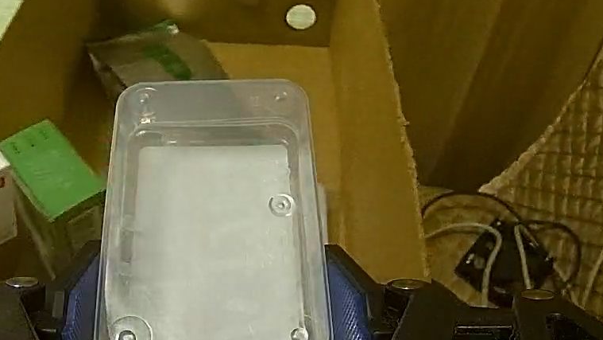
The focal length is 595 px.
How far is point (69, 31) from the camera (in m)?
0.421
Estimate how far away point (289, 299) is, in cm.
12.0
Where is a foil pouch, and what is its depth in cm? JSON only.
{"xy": [157, 58], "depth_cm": 44.0}
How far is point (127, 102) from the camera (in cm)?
15.3
